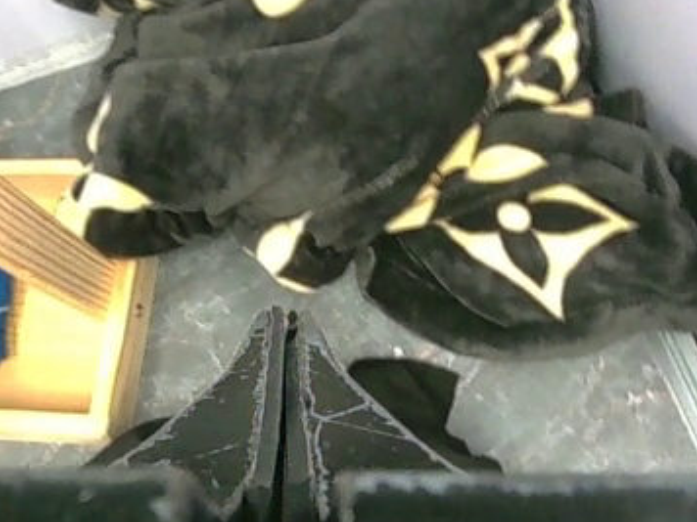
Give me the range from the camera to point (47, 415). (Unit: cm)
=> 57cm
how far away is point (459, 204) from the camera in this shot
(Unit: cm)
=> 57cm
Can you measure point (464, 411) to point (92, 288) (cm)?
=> 30cm
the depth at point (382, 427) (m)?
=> 0.09m
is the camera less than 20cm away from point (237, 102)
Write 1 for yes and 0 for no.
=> 0
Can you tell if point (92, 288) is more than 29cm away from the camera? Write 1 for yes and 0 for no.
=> 1
